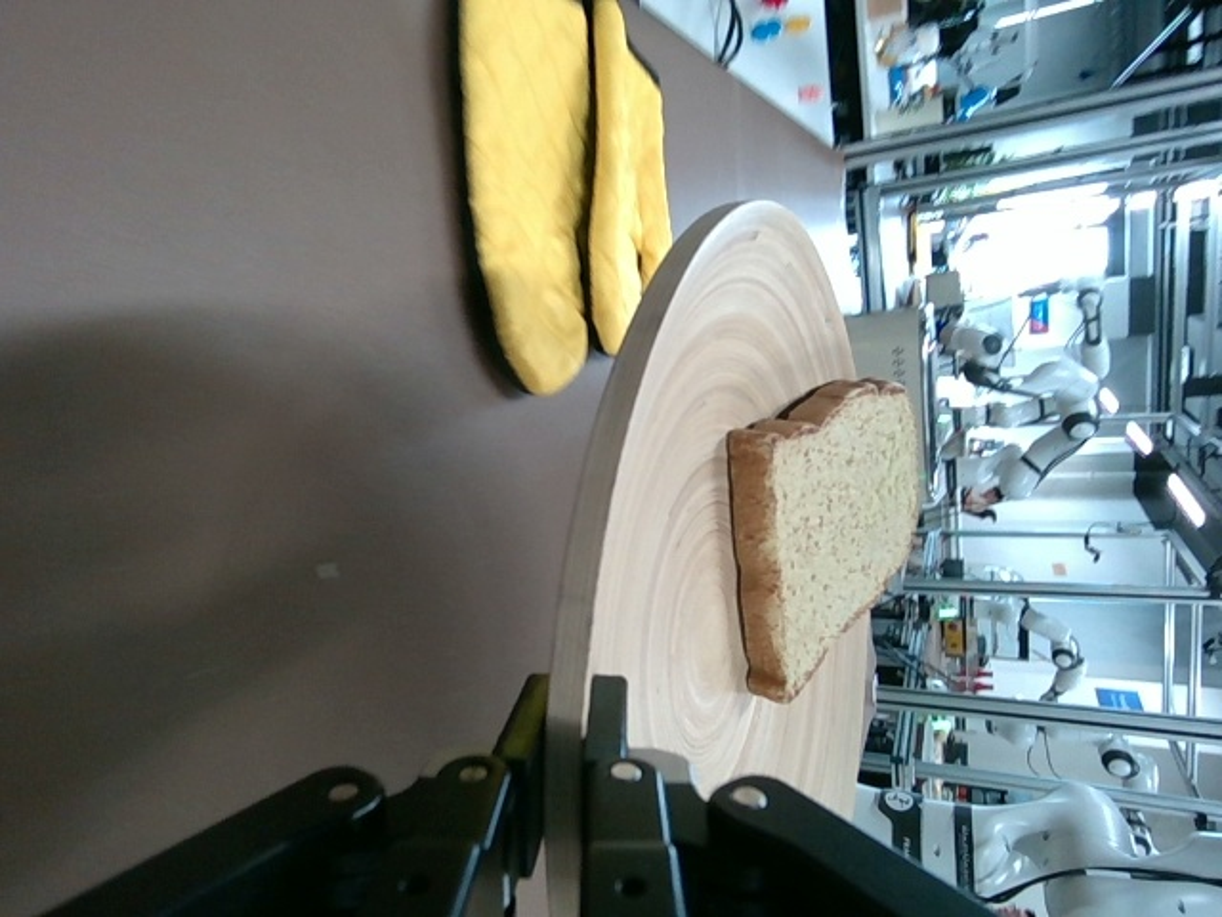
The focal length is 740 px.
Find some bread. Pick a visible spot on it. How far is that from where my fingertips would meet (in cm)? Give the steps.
Where the fingertips would meet: at (570, 746), depth ≈ 16.4 cm
Bread: at (825, 478), depth ≈ 28.4 cm
Forward = object depth − fingertip depth = 28.4 − 16.4 = 12.0 cm
Right of the fingertips ≈ 9.0 cm
Down from the fingertips ≈ -5.8 cm
Straight-line distance = √(forward² + right² + down²) = √(12.0² + 9.0² + (-5.8)²) = 16.1 cm
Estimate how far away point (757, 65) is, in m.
0.918
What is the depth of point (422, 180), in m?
0.349
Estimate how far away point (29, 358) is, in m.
0.201
